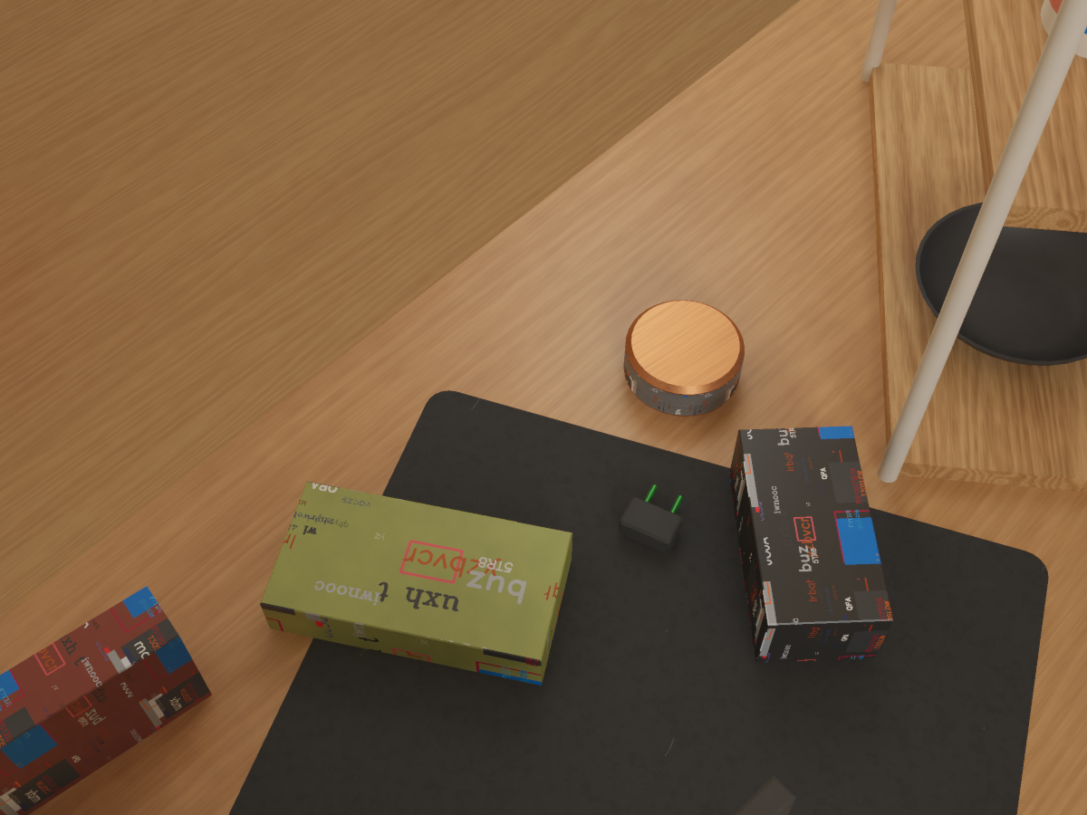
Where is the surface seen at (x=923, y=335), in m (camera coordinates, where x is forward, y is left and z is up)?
(0.947, -0.278, 0.053)

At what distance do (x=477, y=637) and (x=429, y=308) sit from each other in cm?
29.5

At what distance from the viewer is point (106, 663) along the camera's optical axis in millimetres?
725

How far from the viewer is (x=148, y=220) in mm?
2314

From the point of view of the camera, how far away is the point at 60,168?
2.388m

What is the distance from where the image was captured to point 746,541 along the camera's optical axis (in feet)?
2.740

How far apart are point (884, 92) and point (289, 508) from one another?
60.9 cm

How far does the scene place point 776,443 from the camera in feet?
2.772

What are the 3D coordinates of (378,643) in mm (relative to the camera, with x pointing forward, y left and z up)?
(812, 104, -148)

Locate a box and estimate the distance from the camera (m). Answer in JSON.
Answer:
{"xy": [807, 545], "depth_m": 0.802}

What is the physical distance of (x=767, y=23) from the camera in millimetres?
2614

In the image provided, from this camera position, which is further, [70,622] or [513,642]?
[70,622]

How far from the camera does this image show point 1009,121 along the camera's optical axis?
712mm

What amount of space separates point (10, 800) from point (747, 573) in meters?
0.463

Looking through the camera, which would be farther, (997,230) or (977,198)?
(977,198)

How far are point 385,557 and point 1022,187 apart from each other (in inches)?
17.06

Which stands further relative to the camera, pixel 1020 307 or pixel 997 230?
pixel 1020 307

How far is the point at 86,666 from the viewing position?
0.724m
